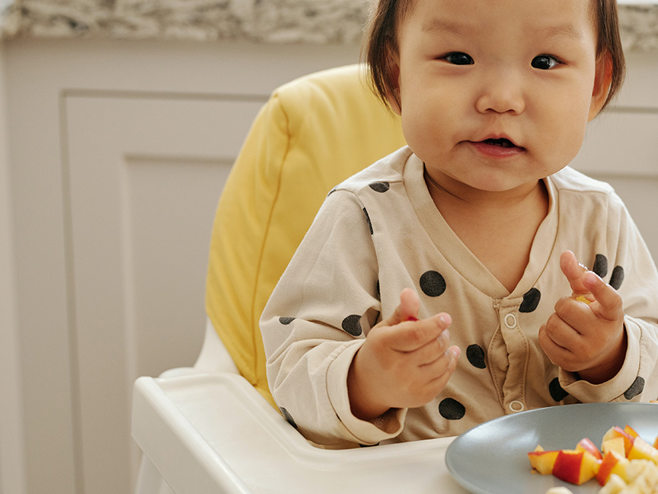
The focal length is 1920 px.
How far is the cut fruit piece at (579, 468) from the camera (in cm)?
92.2
